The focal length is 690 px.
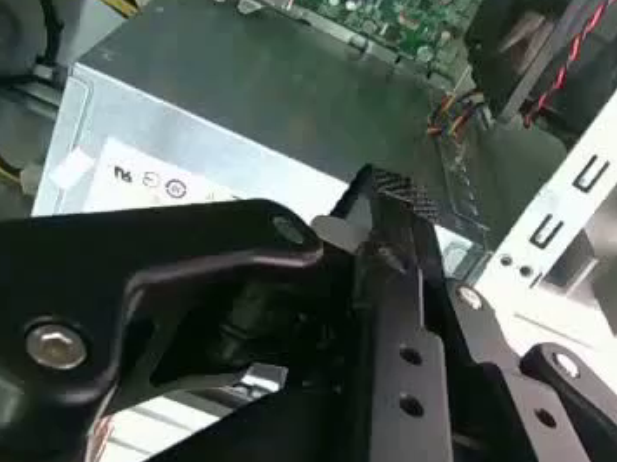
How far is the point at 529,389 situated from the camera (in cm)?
9.6

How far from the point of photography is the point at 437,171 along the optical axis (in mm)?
258

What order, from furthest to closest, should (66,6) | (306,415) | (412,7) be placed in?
(66,6) → (412,7) → (306,415)

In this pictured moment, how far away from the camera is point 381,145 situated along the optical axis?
255 mm

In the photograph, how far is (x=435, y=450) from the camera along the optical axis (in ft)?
0.250

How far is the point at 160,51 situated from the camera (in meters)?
0.237

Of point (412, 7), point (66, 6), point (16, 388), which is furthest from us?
point (66, 6)

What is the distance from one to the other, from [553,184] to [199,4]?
0.564 feet

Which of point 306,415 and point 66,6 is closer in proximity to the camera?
point 306,415

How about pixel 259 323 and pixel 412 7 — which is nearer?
pixel 259 323

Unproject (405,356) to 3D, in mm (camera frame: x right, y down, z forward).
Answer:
(14, 17, 95)

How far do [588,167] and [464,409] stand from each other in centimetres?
11.4

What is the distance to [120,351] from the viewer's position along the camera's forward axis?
76 millimetres

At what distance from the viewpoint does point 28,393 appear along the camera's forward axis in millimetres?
66

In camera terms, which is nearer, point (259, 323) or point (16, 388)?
point (16, 388)

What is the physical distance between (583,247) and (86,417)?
0.338 meters

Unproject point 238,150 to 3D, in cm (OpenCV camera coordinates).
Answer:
(-2.1, -2.5, 21.5)

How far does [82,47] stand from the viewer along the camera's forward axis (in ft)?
1.179

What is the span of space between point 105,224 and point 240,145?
122 millimetres

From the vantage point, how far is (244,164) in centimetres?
21.7

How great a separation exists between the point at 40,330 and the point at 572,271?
0.336m

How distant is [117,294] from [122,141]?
5.61 inches

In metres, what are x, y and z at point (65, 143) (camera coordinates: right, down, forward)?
(-0.075, -0.027, 0.218)
